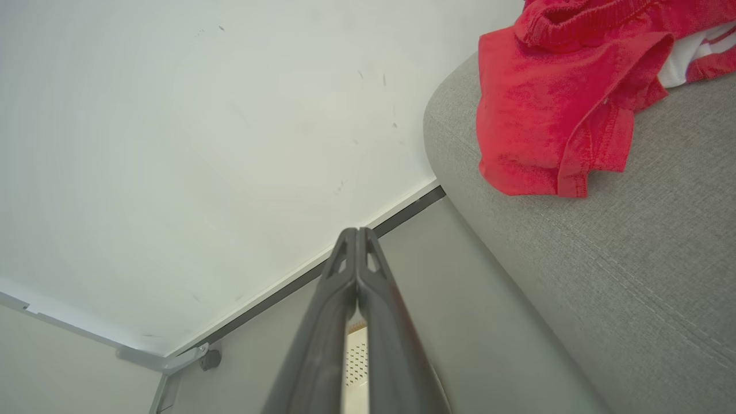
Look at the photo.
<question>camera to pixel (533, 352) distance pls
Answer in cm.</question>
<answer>43.5</answer>
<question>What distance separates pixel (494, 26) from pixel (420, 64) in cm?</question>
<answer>15.3</answer>
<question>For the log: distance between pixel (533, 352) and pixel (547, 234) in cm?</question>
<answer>30.6</answer>
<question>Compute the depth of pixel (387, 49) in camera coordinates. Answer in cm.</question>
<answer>50.7</answer>
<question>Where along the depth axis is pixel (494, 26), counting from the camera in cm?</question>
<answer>50.9</answer>
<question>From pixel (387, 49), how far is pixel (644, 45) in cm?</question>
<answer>44.5</answer>
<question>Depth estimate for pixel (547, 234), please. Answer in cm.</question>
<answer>22.8</answer>
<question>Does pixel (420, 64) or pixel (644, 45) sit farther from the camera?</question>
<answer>pixel (420, 64)</answer>
